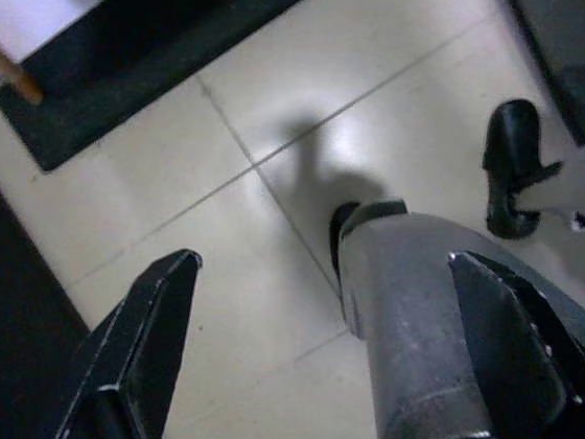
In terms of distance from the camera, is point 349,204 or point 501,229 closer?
point 501,229

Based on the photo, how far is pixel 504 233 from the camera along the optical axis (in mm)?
535

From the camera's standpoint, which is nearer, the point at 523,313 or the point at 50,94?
the point at 523,313

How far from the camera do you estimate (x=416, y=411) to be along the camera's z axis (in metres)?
0.113

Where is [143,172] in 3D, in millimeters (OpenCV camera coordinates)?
(-213, -67, 614)

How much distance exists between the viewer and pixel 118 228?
625mm

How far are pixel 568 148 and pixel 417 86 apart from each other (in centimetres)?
23.4

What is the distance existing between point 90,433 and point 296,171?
0.556m

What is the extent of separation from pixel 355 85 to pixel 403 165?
0.132 metres

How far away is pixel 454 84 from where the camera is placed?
1.938 feet

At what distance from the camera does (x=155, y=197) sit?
619 millimetres

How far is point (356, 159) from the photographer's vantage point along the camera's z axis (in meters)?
0.607

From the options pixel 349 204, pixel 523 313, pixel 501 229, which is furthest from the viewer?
pixel 349 204

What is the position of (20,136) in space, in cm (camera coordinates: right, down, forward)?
(-37.8, -11.6, 59.4)

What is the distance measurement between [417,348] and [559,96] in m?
0.594

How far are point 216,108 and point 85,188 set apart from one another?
0.223m

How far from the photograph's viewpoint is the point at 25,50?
564mm

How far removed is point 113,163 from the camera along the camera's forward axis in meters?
0.611

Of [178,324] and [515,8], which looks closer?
[178,324]

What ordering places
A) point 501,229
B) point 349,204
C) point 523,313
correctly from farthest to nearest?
point 349,204
point 501,229
point 523,313

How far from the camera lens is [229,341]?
656mm

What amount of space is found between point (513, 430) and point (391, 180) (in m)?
0.547

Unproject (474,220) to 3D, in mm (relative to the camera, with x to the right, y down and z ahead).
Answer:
(264, 1, 613)
